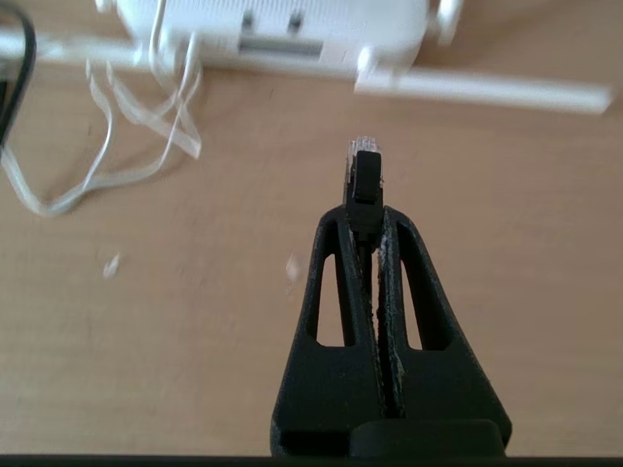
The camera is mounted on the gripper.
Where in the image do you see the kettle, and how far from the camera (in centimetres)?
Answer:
no kettle in view
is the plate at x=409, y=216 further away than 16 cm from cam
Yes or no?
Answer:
can't see any plate
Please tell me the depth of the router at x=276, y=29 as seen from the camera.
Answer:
26.5 cm
